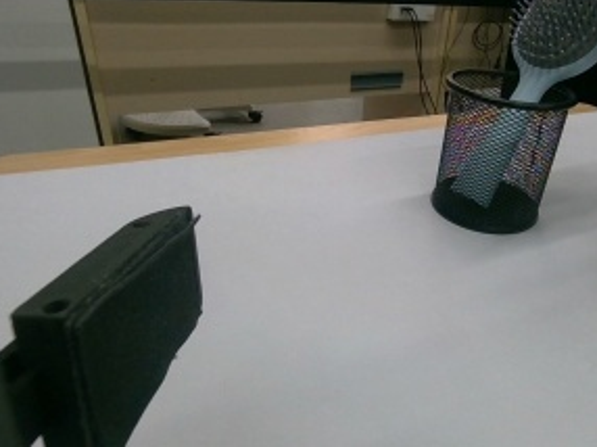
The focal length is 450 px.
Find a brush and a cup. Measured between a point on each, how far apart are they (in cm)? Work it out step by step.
Brush: pixel (568, 13), depth ~ 31.8 cm
Cup: pixel (502, 130), depth ~ 29.1 cm
Offset in the image plane ~ 10.3 cm
Depth offset = 31.8 - 29.1 = 2.7 cm
Total distance = sqrt(offset in the image plane**2 + depth offset**2) = sqrt(10.3**2 + 2.7**2) = 10.6 cm
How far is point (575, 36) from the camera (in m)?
0.313
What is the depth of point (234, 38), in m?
1.363
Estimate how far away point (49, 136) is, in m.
1.224
